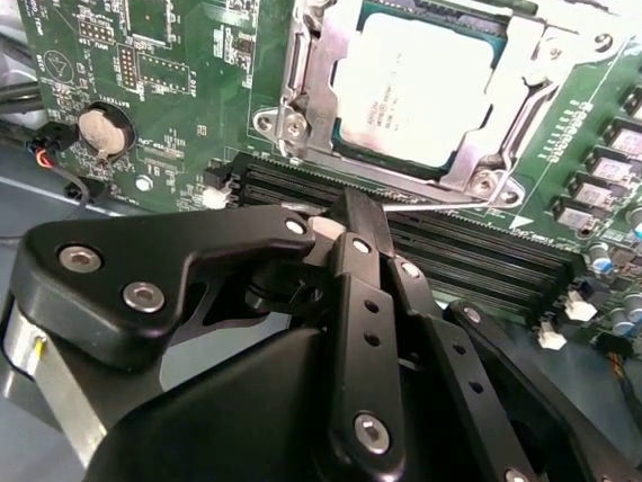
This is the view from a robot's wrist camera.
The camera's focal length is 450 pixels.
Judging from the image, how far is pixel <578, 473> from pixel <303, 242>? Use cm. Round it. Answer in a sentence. A straight line from pixel <578, 473> to pixel <303, 242> would be 8 centimeters long.
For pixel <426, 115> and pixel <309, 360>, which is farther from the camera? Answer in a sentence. Comparing pixel <426, 115> with pixel <309, 360>, the object at greater depth is pixel <426, 115>.
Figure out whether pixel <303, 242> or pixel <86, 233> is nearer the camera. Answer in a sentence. Looking at pixel <86, 233> and pixel <303, 242>, what sits nearer the lens is pixel <86, 233>.
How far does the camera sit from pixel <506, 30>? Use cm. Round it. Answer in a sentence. The distance between the lens and pixel <506, 30> is 13 centimeters.
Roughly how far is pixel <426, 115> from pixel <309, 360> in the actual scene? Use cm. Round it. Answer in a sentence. The 3D distance between pixel <426, 115> and pixel <309, 360> comes to 10 centimeters.
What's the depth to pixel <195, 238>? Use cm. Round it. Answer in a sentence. The image puts pixel <195, 238> at a depth of 9 centimeters.
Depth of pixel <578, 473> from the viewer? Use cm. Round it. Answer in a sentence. Measured from the camera, pixel <578, 473> is 8 centimeters away.
